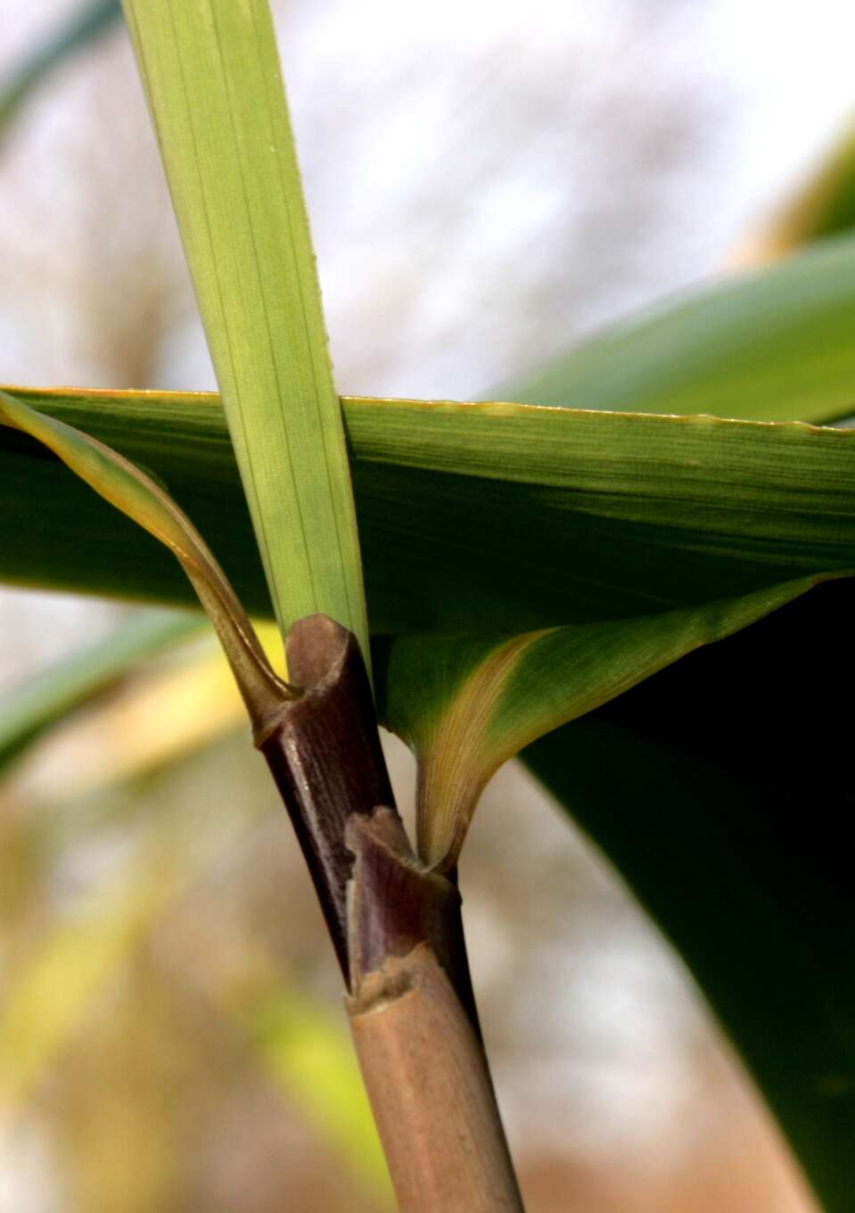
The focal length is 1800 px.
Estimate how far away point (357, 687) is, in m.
0.14
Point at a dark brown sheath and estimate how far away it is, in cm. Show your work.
Position in the image: (327, 757)
Edges: (320, 615), (346, 979)
Size in pixels = sqrt((346 - 320)^2 + (979 - 615)^2) = 365 px
Physical size: about 2.8 cm
Depth = focal length * physical size / size in pixels = 1800 * 2.8 / 365 = 13.8 cm
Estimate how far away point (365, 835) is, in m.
0.14
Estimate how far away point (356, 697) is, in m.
0.14
